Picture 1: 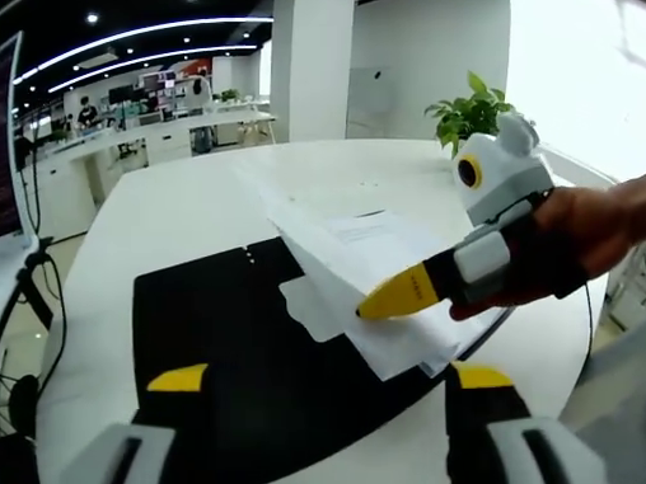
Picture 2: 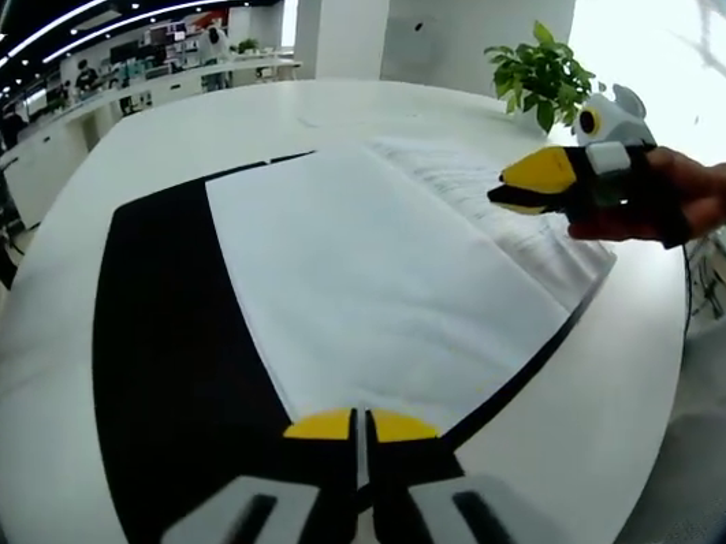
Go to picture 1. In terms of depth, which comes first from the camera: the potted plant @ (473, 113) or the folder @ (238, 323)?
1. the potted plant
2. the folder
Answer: 2. the folder
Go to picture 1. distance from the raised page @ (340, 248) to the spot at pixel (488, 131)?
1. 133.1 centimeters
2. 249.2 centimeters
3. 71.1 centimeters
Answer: 3. 71.1 centimeters
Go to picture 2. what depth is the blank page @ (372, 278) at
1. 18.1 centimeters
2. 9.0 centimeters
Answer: 1. 18.1 centimeters
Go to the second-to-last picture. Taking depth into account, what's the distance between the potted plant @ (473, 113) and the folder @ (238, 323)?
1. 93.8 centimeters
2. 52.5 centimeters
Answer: 1. 93.8 centimeters
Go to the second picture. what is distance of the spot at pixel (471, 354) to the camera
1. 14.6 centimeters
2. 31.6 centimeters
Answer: 1. 14.6 centimeters
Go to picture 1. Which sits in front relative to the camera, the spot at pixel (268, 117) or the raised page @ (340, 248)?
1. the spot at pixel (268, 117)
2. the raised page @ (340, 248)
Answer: 2. the raised page @ (340, 248)
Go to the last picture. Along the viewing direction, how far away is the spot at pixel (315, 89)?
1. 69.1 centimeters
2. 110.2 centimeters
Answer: 1. 69.1 centimeters
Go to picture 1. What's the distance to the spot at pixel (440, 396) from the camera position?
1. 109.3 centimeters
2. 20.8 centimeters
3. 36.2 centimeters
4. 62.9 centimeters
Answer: 2. 20.8 centimeters
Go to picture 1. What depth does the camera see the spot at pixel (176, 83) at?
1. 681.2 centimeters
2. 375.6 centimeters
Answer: 2. 375.6 centimeters
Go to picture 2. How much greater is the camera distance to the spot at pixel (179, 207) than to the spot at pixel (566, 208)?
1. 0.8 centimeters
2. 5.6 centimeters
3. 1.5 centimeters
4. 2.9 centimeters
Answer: 2. 5.6 centimeters
